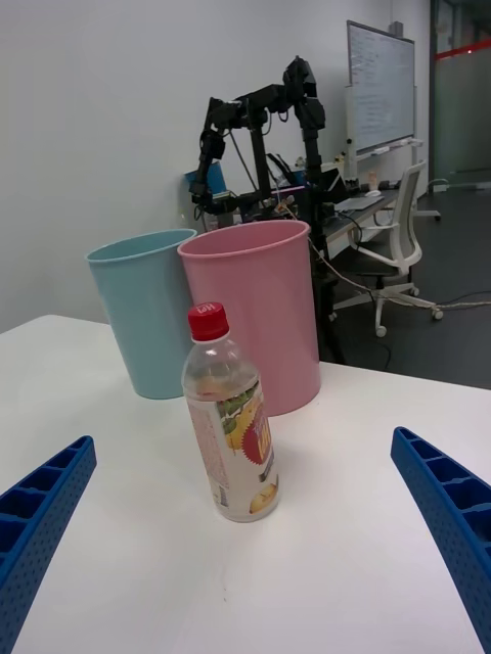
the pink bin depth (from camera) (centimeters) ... 45
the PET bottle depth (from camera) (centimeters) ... 33
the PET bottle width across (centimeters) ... 6
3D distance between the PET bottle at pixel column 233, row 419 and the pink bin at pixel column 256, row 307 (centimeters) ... 16
